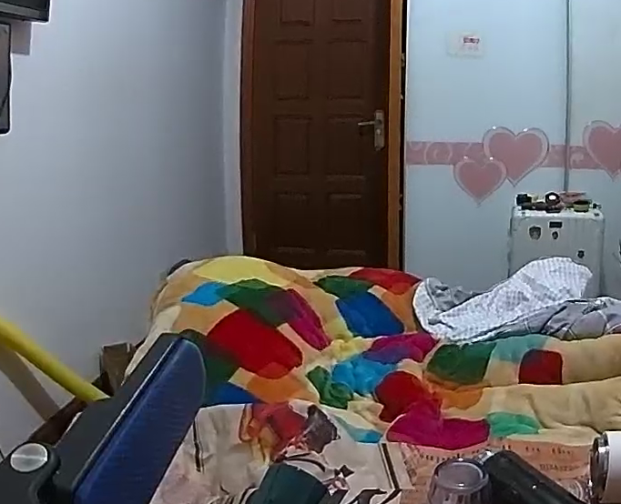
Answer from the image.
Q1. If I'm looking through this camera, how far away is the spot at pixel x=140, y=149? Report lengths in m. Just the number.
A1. 2.19

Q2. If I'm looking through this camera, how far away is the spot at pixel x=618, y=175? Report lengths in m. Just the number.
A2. 2.11

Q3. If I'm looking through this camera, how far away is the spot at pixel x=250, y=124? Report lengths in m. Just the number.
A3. 3.06

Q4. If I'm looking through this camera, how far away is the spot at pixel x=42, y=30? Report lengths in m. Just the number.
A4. 1.48

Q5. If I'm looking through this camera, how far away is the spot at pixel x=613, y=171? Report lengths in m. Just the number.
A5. 2.11

